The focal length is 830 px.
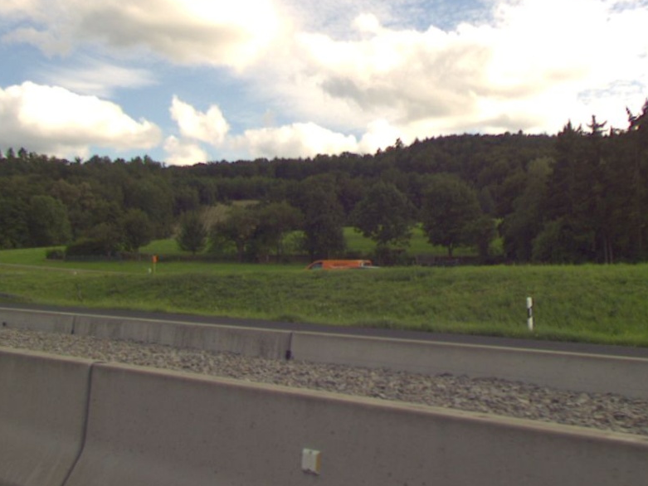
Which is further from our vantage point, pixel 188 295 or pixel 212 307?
pixel 188 295

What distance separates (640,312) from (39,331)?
1753cm

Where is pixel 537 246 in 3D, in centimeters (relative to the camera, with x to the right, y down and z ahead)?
(1954, 33, 7526)

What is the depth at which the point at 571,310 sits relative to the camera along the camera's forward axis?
23744 mm

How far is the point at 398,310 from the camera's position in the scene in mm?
27564

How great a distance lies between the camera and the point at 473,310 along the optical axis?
84.6 ft

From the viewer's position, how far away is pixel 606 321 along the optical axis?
22715 millimetres

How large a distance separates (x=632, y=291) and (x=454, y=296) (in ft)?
19.1

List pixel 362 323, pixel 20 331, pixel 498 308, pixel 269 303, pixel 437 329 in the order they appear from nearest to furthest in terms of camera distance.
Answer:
pixel 20 331 < pixel 437 329 < pixel 362 323 < pixel 498 308 < pixel 269 303

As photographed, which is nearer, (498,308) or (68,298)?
(498,308)

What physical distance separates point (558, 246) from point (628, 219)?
6.73m

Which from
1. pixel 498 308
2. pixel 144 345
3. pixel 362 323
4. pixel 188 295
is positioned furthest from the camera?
pixel 188 295

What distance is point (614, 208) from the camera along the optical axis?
3048 inches

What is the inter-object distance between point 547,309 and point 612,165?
53.8 metres

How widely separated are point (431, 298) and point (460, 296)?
103 cm

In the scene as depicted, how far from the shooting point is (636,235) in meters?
73.0

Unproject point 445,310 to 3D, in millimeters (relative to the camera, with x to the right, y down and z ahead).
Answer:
(3894, 2111, 26480)

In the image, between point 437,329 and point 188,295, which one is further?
point 188,295

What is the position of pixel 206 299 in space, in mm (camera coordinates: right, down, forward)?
(-4880, 2305, 34416)

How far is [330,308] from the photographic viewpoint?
29548 millimetres

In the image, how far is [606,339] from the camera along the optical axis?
725 inches

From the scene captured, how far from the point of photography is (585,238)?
237 ft

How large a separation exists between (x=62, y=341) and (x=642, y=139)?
73027mm
